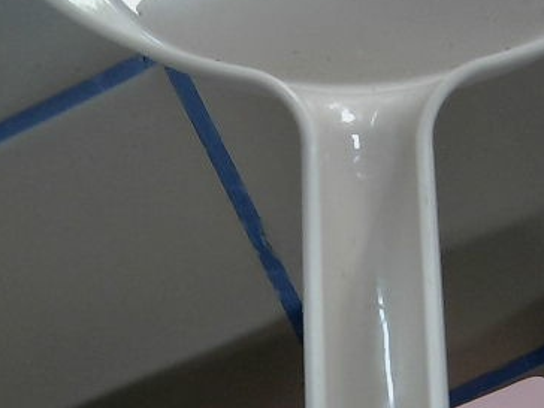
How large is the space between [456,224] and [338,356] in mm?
230

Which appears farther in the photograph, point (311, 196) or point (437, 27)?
point (437, 27)

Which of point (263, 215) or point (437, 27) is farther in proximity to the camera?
point (263, 215)

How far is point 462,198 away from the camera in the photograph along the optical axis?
35.6 centimetres

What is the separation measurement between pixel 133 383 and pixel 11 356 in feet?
0.220

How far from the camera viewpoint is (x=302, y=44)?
22.5 cm

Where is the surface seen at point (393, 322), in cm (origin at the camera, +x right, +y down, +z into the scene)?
(2.6, 2.5, 14.5)

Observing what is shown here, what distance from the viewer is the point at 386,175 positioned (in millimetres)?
154

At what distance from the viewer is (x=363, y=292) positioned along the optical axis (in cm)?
14.8

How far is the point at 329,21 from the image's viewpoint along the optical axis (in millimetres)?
225

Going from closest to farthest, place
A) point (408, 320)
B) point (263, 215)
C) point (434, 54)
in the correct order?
point (408, 320)
point (434, 54)
point (263, 215)

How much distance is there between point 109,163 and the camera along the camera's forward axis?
36.6 centimetres

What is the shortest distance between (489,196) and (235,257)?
13.6 centimetres

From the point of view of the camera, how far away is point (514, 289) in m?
0.358

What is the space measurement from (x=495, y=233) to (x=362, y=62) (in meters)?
0.173

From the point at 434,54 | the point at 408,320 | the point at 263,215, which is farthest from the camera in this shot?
the point at 263,215

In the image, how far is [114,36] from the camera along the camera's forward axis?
0.180 m

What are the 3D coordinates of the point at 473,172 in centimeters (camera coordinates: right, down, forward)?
(10.4, -1.6, 35.4)

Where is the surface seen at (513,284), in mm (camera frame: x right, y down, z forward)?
(128, 43, 358)

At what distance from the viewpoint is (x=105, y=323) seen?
375 millimetres

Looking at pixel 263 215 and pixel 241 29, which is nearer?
pixel 241 29

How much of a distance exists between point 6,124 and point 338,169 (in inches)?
10.37

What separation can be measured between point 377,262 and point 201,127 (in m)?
0.226
